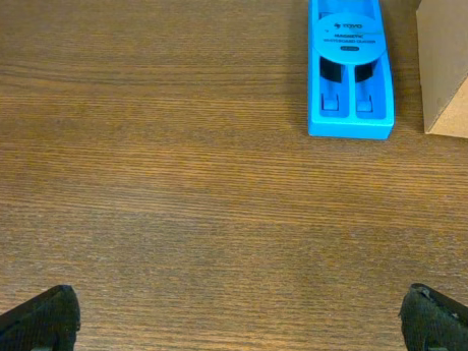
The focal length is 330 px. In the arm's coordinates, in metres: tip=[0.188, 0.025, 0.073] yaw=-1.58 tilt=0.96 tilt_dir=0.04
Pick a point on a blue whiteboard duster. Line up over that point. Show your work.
Blue whiteboard duster: pixel (350, 76)
Spot straight below the gripper: (251, 329)
Gap right in the picture ~ 0.068 m
Gap up in the picture ~ 0.155 m
Picture right, in the arm's axes = (cos(yaw), sin(yaw)) = (cos(-1.58), sin(-1.58)) = (-0.009, -1.000)
Picture up, in the arm's axes = (-sin(yaw), cos(yaw)) = (1.000, -0.009)
Move = gap right * picture right + gap up * picture up = 0.068 * (-0.009, -1.000) + 0.155 * (1.000, -0.009) = (0.154, -0.069) m
Target = tip + move = (0.188, 0.025) + (0.154, -0.069) = (0.342, -0.044) m
Length of the move = sqrt(0.154**2 + (-0.069)**2) = 0.169 m
Lined up to begin with (within 0.02 m)? 0.169 >= 0.02, so no
